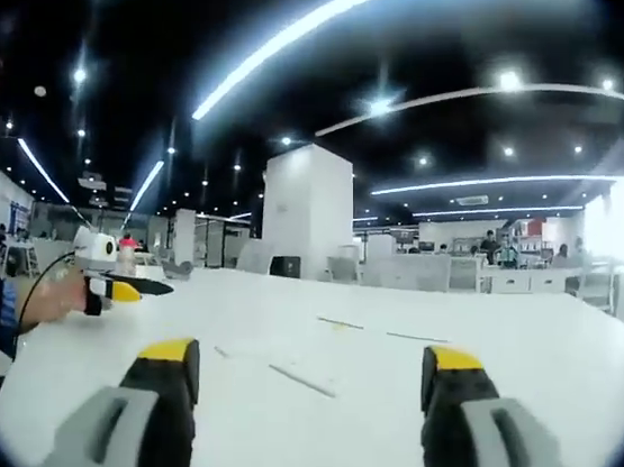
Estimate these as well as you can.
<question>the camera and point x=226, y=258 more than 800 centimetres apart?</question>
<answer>No.</answer>
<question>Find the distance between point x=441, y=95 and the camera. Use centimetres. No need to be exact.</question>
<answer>220</answer>
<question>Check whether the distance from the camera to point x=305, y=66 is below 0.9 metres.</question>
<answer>No.</answer>
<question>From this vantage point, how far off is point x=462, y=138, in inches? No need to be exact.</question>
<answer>117</answer>
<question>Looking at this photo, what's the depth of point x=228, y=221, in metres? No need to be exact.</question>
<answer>5.09</answer>
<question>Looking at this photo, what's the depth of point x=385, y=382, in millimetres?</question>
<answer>221</answer>
